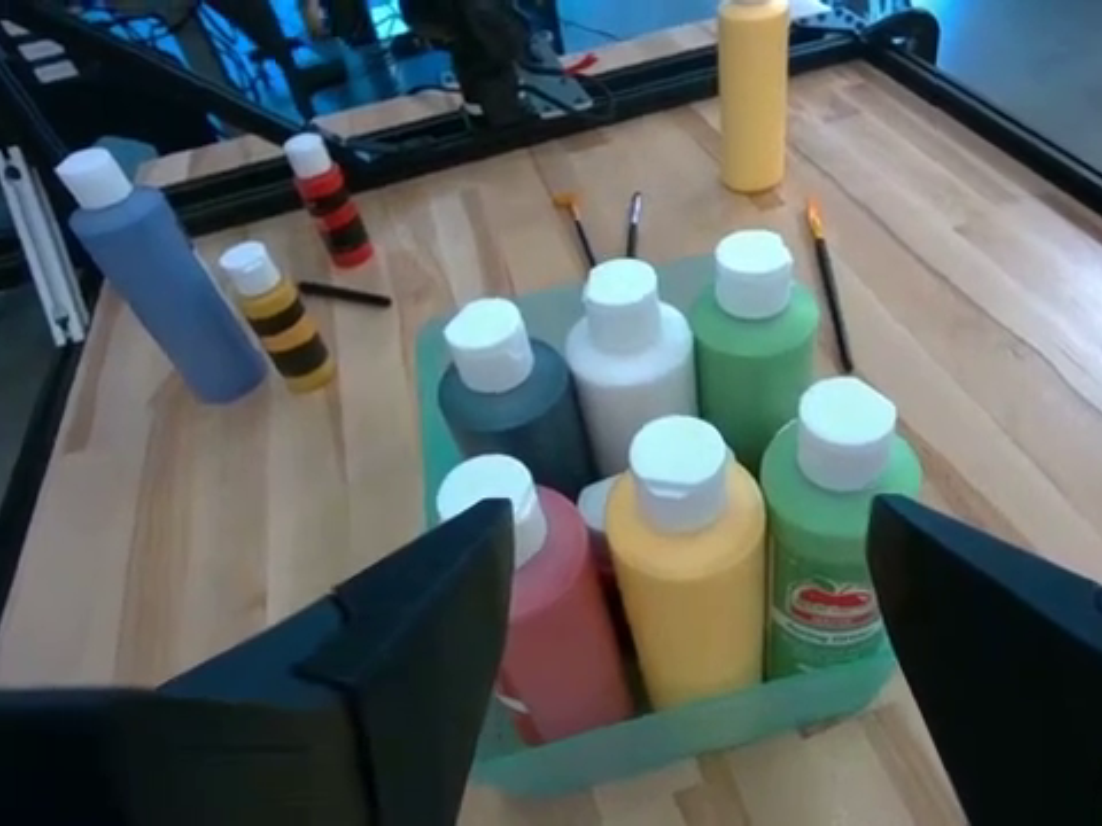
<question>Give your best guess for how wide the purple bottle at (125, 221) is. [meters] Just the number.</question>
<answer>0.046</answer>
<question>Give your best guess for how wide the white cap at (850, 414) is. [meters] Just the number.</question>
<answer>0.025</answer>
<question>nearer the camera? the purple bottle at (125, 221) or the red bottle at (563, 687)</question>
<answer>red bottle</answer>
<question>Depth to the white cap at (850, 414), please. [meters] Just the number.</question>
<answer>0.212</answer>
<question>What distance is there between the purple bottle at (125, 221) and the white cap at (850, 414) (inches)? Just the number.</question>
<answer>15.7</answer>
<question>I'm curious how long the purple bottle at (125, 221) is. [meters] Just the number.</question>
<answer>0.163</answer>
